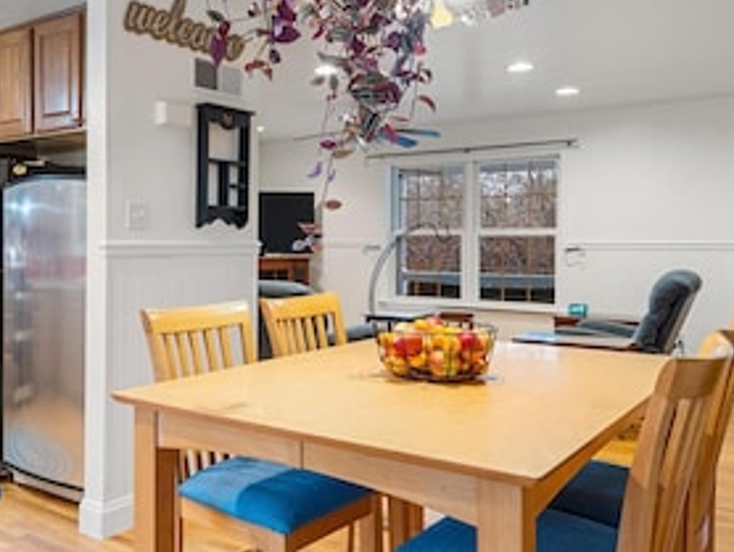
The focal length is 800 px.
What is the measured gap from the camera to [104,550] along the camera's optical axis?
294 centimetres

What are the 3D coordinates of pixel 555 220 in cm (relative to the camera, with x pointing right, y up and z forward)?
(148, 47, 688)

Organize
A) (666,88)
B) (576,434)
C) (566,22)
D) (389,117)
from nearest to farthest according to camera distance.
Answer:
1. (576,434)
2. (389,117)
3. (566,22)
4. (666,88)

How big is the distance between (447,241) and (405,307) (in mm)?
709

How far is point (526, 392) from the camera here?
1.92 m

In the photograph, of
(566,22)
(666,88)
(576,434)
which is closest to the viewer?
(576,434)

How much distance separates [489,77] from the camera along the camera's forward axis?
532 centimetres

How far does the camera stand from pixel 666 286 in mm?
4610

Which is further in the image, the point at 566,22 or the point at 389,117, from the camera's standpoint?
the point at 566,22

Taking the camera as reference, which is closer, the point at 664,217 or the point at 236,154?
the point at 236,154

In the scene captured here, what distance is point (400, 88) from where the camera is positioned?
1.78 metres

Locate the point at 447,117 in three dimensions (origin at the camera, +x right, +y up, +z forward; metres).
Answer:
(0.63, 1.35, 6.87)

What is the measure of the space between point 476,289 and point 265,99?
102 inches

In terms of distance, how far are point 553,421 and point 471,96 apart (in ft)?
15.2

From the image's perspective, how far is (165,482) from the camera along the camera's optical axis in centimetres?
164

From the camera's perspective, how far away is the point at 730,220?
6.25 m

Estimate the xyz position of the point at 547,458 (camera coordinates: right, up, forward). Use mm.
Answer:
(276, -288, 1361)

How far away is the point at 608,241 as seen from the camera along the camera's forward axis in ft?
21.8

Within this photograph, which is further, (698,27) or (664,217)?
(664,217)

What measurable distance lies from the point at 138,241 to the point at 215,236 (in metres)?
0.47

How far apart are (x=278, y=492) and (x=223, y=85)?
2234 mm

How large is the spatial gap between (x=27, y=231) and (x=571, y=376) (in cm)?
241

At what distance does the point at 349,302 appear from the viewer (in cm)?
772
